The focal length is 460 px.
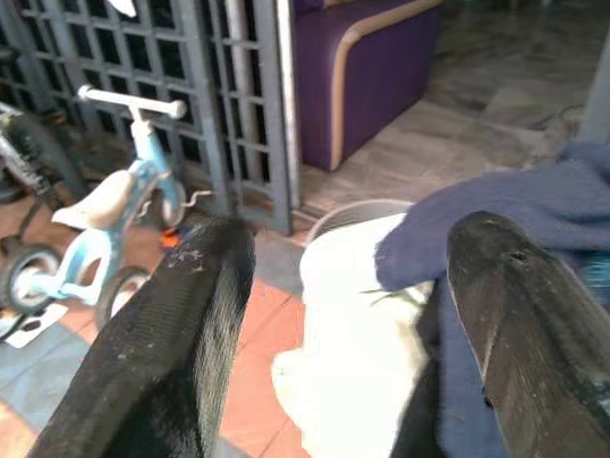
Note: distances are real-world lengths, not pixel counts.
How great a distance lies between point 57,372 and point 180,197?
513 mm

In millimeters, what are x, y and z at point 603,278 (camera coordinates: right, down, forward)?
(115, 19, 173)

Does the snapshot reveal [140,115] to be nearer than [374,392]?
No

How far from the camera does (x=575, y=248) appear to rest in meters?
0.180

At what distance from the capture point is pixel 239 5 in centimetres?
100.8

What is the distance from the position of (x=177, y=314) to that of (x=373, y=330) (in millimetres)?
205

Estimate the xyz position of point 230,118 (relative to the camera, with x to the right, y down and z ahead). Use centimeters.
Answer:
(-18.7, -27.9, 116.2)

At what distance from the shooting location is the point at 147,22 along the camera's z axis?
1101 millimetres

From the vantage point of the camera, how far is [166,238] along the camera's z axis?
1259 mm

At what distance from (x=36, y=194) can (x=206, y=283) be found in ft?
4.582

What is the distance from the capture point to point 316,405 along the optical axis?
0.832 ft

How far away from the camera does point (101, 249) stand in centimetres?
107.8

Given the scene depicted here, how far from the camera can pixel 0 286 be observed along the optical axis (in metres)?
1.049

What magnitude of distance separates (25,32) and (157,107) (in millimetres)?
642

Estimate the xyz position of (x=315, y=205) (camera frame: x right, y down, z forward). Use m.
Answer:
(0.031, -0.069, 1.358)

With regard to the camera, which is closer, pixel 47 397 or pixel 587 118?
pixel 587 118

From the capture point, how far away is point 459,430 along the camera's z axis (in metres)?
0.187

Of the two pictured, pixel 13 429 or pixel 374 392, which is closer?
pixel 374 392

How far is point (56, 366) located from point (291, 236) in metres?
0.625

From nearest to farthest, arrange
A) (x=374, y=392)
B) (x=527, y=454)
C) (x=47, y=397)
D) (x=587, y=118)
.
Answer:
(x=527, y=454), (x=374, y=392), (x=587, y=118), (x=47, y=397)

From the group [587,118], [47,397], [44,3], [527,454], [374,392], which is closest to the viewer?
[527,454]

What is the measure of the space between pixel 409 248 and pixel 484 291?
0.166 metres

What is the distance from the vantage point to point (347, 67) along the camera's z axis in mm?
1316
